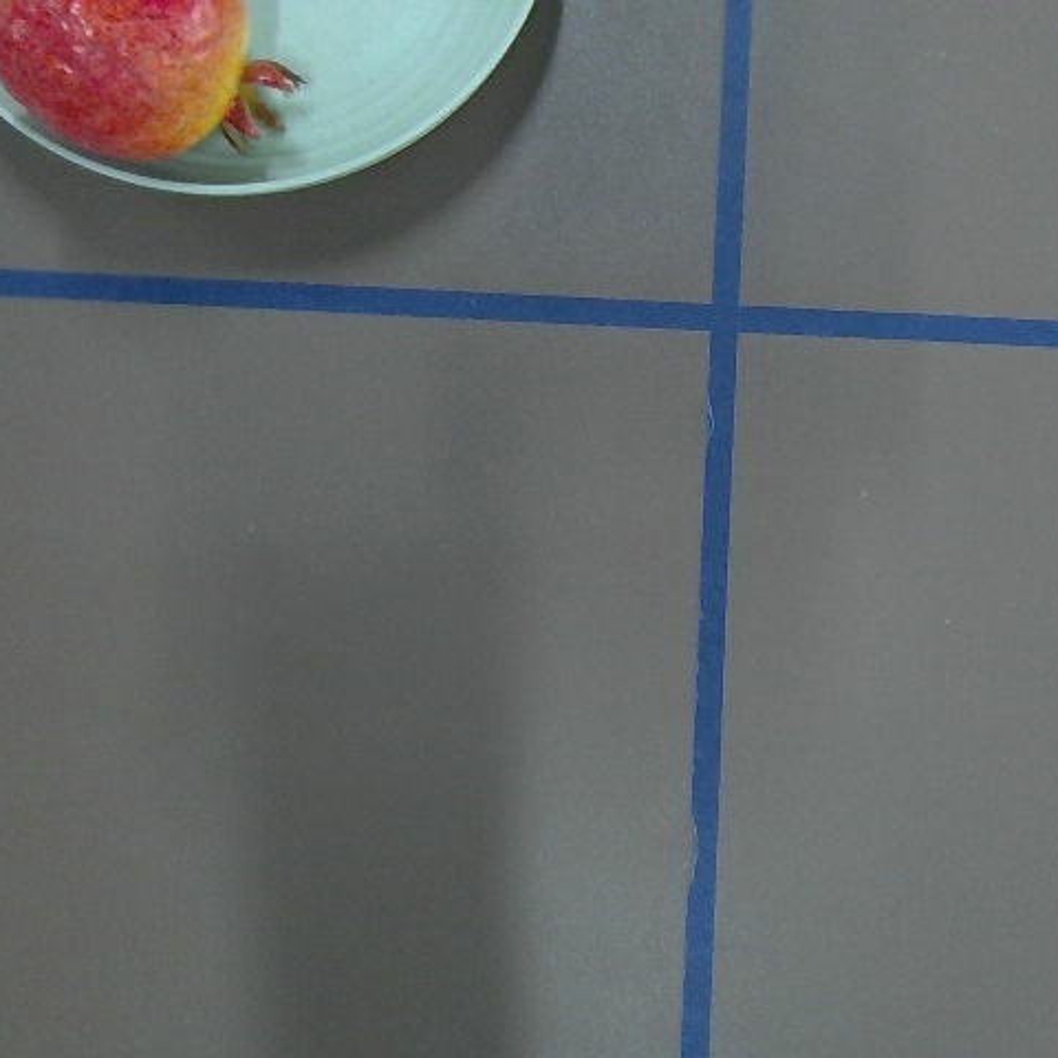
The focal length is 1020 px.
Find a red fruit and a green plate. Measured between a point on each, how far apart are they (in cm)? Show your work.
Red fruit: pixel (131, 78), depth ≈ 30.0 cm
Green plate: pixel (386, 67), depth ≈ 36.6 cm
Gap in the image plane ≈ 6.7 cm
Depth gap = 36.6 - 30.0 = 6.6 cm
Distance = sqrt(gap in the image plane^2 + depth gap^2) = sqrt(6.7^2 + 6.6^2) = 9.4 cm
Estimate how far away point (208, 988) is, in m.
0.366
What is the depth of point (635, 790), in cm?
37.4
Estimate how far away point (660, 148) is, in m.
0.379
